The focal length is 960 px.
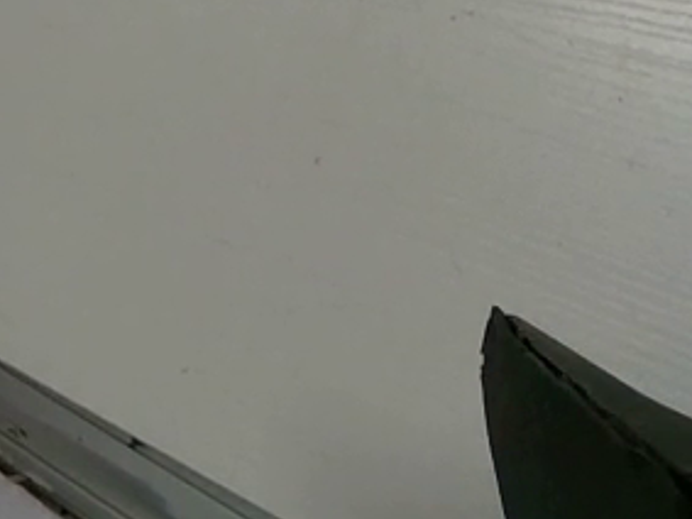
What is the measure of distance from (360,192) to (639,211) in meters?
0.098

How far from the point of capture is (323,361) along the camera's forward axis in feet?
1.185

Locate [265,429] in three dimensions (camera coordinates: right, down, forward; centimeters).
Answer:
(-3.2, 6.6, 37.2)

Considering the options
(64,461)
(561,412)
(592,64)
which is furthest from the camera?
(64,461)

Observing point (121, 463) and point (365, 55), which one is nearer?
point (365, 55)

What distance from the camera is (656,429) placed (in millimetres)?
100

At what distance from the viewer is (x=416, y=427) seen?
0.345 m

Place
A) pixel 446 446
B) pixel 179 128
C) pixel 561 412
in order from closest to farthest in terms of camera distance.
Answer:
pixel 561 412
pixel 446 446
pixel 179 128

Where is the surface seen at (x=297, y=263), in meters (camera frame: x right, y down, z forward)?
(-0.019, 0.001, 0.366)

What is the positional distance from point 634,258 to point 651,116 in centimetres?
4.5

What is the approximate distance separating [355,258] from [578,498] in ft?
0.816

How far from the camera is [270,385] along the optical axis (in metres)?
0.372

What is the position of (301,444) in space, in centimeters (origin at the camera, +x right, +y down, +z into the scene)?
(-1.7, 7.0, 36.5)

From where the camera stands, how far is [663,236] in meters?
0.307

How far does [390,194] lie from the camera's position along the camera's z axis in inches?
13.71

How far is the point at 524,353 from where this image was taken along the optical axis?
5.12 inches

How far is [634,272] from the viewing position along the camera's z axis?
0.311 m

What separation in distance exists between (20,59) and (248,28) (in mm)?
126

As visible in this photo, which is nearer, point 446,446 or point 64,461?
point 446,446

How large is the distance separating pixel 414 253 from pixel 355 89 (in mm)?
65

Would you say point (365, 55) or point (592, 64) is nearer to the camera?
point (592, 64)

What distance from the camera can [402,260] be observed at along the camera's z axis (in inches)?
13.64

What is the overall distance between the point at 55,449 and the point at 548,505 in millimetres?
347
